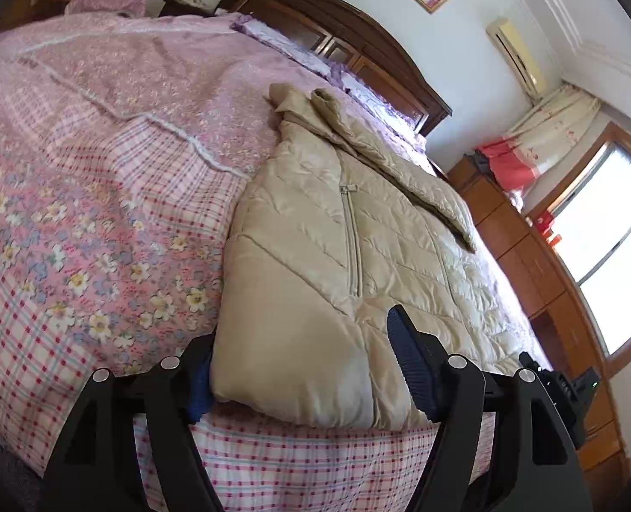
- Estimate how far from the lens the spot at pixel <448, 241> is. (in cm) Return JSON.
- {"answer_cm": 34.3}
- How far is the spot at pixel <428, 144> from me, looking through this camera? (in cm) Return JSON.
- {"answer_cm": 210.8}
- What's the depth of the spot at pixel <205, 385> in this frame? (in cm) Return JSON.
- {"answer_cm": 7.0}
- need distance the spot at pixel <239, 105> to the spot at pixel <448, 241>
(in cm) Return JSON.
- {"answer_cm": 33.1}
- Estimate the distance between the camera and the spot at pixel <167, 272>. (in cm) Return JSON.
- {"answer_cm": 10.7}
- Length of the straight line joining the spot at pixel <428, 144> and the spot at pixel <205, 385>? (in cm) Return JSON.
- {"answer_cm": 255.2}
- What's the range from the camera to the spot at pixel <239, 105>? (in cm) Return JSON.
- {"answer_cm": 25.2}
